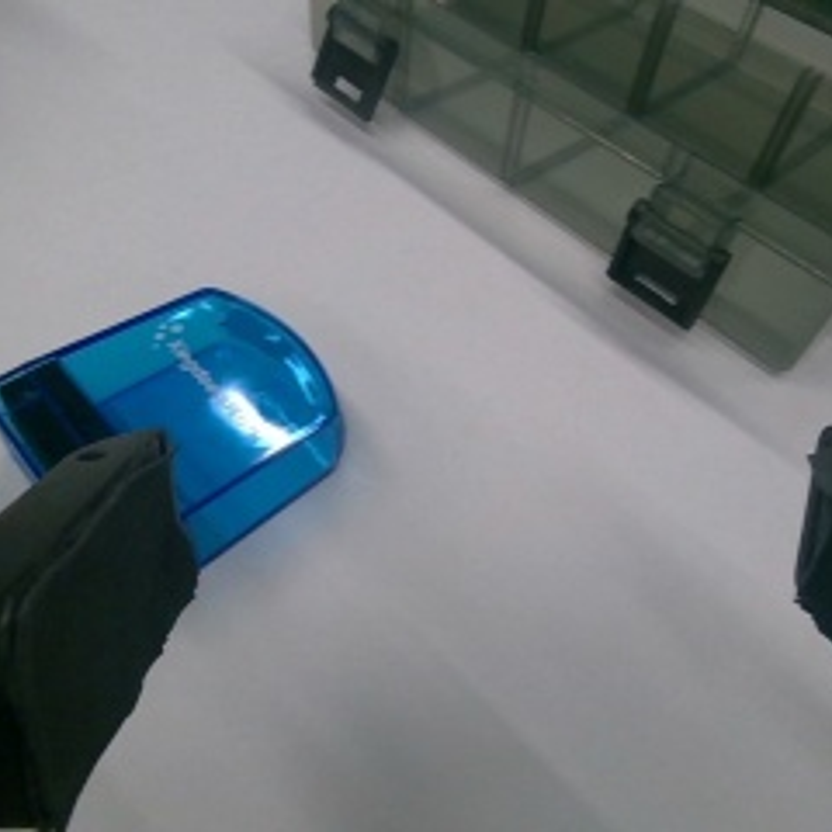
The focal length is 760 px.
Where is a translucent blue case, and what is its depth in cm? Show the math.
Location: (199, 372)
Edges: (113, 327), (248, 529)
Size in the image = sqrt((248 - 113)^2 + (529 - 327)^2) = 243 px
Actual size: about 5.0 cm
Distance from the camera = focal length * actual size / size in the image = 760 * 5.0 / 243 = 15.6 cm
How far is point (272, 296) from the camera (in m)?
0.195
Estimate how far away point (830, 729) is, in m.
0.141
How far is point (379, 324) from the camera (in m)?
0.192
